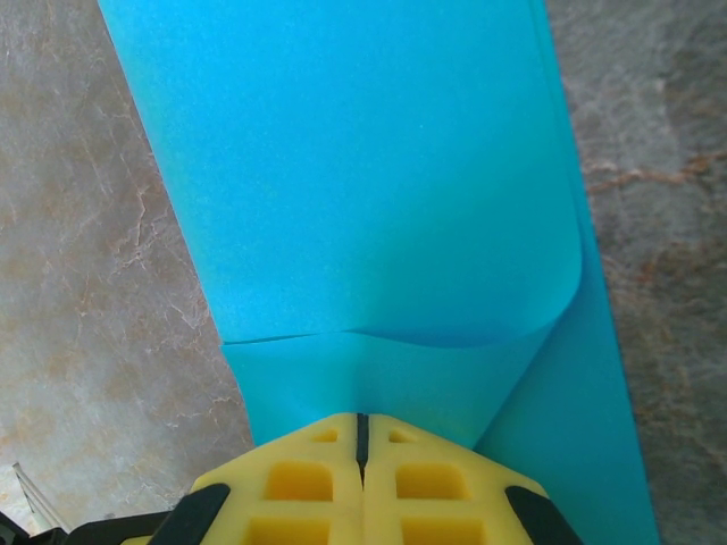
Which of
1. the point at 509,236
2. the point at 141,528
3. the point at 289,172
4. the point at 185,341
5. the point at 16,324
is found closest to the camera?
the point at 509,236

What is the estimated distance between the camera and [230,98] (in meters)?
0.087

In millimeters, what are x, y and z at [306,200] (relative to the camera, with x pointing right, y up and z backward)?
(-12, 13, -83)

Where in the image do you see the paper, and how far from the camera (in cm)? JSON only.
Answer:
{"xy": [364, 170], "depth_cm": 7.3}

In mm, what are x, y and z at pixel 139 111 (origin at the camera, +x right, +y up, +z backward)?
(-59, 40, -113)

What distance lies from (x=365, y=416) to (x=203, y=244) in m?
0.058

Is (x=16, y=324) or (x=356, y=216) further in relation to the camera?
(x=16, y=324)

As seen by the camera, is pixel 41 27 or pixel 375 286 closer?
pixel 375 286

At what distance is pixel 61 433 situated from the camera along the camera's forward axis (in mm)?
313

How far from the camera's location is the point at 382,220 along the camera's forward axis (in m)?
0.074

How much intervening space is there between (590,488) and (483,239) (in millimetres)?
41

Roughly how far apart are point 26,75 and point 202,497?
16.7 centimetres

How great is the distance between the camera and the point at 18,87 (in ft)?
0.534

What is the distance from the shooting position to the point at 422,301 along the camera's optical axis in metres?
0.075

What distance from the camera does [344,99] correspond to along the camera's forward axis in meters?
0.071

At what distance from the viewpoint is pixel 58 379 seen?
0.266m

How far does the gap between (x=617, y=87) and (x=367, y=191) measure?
0.038 meters

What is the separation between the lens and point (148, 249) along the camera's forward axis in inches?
5.32
